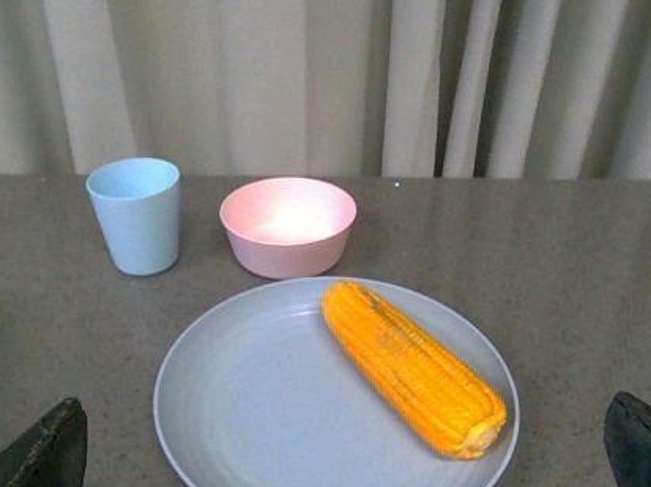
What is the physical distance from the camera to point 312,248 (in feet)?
1.693

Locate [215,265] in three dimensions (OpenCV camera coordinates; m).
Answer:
(-0.099, 0.020, 0.559)

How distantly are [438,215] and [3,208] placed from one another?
1.490ft

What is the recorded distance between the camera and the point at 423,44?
2.062ft

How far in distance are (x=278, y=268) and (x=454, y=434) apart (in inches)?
8.85

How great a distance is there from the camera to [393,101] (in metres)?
0.680

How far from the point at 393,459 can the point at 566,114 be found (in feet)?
1.562

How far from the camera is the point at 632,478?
9.4 cm

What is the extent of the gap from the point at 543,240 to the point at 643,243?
95 millimetres

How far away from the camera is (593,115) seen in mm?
694

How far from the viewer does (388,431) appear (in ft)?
1.284

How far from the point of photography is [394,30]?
639mm

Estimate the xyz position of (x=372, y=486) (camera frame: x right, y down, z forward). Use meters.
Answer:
(0.027, 0.140, 0.357)

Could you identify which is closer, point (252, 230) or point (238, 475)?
point (238, 475)

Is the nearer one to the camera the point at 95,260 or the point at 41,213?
the point at 95,260

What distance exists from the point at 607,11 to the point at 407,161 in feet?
0.785

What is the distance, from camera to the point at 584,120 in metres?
0.697

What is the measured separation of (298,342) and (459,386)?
137 millimetres

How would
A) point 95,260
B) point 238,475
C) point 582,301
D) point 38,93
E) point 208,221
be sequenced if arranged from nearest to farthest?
point 238,475 → point 582,301 → point 95,260 → point 208,221 → point 38,93

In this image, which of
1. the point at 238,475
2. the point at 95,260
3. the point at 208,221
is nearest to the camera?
the point at 238,475

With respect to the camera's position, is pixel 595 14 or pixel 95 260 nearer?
pixel 95 260

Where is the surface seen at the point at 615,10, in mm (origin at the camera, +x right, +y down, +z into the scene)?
(279, -224, 627)

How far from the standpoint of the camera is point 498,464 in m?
0.345
